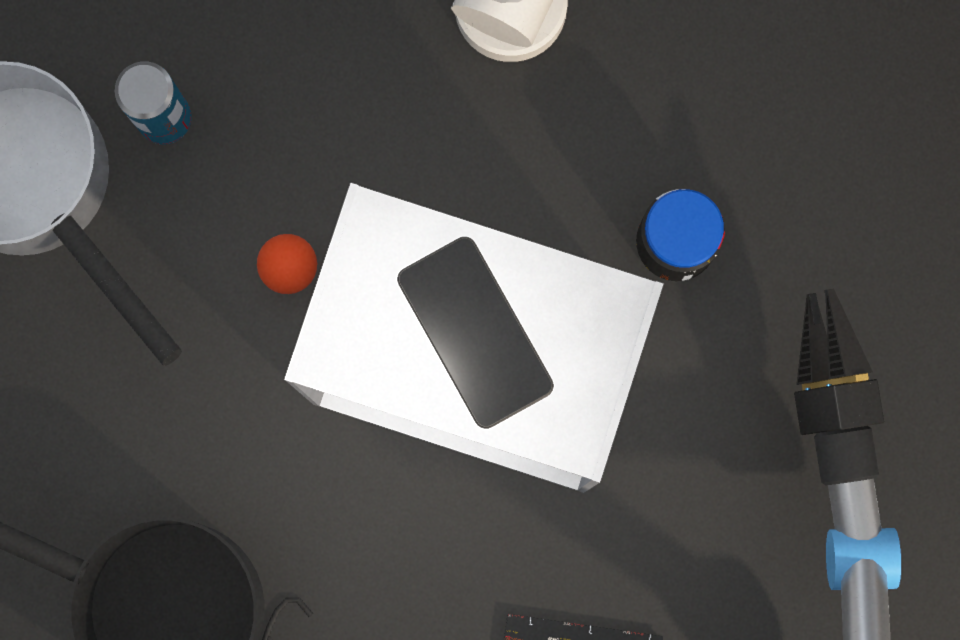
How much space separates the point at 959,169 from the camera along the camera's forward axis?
7.019ft

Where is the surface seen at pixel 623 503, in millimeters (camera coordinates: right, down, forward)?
(135, 173, 2107)

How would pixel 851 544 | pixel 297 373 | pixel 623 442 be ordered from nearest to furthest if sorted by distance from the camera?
pixel 297 373
pixel 851 544
pixel 623 442

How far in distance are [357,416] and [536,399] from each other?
0.346m

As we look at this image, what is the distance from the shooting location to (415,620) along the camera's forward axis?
82.53 inches

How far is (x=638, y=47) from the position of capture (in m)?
2.153

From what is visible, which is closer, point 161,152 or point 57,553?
point 57,553

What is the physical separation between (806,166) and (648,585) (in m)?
0.428

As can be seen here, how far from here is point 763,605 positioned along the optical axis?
2.097m

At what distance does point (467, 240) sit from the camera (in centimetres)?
181.8

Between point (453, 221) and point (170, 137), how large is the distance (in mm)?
405

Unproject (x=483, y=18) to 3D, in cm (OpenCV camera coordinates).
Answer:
(0.3, -27.6, 204.5)

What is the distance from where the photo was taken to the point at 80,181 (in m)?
2.137

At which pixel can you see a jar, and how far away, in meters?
[680,235], 2.036 meters

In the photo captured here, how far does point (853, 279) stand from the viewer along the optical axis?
2129mm

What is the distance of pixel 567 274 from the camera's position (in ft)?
5.982

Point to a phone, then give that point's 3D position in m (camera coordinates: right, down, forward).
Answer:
(475, 332), at (-0.004, 0.010, 1.810)

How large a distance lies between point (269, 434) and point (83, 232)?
260mm

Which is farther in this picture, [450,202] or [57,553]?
[450,202]
